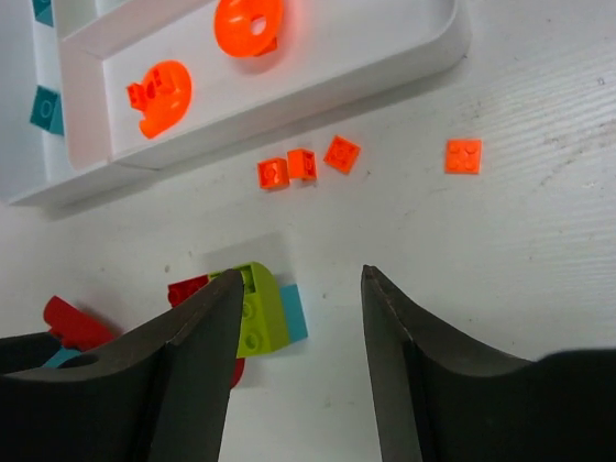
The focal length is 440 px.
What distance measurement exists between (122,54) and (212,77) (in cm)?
9.3

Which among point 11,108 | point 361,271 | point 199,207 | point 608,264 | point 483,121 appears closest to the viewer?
point 608,264

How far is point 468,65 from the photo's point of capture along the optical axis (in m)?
0.209

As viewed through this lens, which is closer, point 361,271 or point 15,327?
point 361,271

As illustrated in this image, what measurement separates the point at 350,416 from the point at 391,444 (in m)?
0.157

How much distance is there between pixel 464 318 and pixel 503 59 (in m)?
0.126

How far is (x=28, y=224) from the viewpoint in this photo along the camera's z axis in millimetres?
391

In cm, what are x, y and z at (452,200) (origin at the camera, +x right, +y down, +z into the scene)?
(7.2, -1.5, 21.4)

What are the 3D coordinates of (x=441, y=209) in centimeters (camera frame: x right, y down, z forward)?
(6.7, -1.1, 21.6)

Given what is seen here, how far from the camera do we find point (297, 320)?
0.249 meters

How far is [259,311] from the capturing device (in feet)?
0.730

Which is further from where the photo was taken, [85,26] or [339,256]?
[85,26]

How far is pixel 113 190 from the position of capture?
33.4cm

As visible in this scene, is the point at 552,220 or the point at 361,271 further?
the point at 361,271

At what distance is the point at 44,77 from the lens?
37.5 centimetres

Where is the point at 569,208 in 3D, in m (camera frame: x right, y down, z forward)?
(0.116, -0.010, 0.189)

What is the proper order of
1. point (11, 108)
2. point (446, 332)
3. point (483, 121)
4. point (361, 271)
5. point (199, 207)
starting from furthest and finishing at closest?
point (11, 108) → point (199, 207) → point (361, 271) → point (483, 121) → point (446, 332)

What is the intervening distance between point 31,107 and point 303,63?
262 mm

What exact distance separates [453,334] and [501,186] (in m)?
0.138

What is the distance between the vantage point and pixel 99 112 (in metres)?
0.323

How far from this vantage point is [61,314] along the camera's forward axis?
322 mm

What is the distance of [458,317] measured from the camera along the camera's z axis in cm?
21.3

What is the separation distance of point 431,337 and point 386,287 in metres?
0.035
